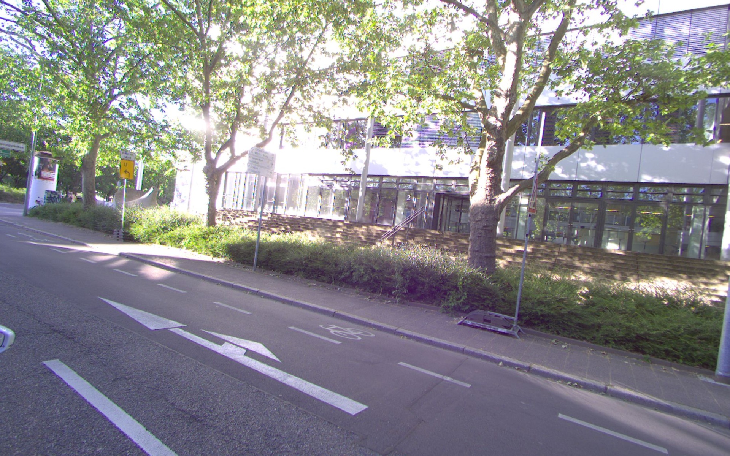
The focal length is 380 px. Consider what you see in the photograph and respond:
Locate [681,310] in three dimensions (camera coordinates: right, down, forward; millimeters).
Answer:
(5796, 1280, 6898)

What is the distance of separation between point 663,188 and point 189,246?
77.2 feet

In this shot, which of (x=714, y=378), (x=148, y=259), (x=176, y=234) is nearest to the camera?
(x=714, y=378)

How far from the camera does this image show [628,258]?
13.6 m

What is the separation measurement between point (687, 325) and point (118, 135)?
26658 mm

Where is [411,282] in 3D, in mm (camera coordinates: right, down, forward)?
(1081, 1019, 8925)

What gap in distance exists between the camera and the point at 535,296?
7.73 metres

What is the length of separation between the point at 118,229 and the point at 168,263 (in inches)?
269

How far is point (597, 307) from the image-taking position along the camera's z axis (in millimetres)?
7651

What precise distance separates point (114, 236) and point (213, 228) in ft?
18.6

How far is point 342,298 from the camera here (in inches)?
350

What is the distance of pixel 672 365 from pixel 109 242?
56.9ft

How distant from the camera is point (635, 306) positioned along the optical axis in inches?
287

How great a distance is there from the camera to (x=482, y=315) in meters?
7.34

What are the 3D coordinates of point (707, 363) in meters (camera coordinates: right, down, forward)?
(5.53, 1.95, 6.08)

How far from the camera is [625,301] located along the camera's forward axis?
754cm

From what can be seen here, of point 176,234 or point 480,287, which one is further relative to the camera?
point 176,234

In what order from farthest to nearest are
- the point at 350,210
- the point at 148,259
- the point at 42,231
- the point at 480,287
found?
1. the point at 350,210
2. the point at 42,231
3. the point at 148,259
4. the point at 480,287

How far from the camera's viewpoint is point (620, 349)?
6.71 meters

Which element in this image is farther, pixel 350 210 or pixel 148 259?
pixel 350 210

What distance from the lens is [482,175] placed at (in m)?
8.70

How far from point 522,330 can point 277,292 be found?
537cm

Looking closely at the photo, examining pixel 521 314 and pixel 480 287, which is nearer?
pixel 521 314
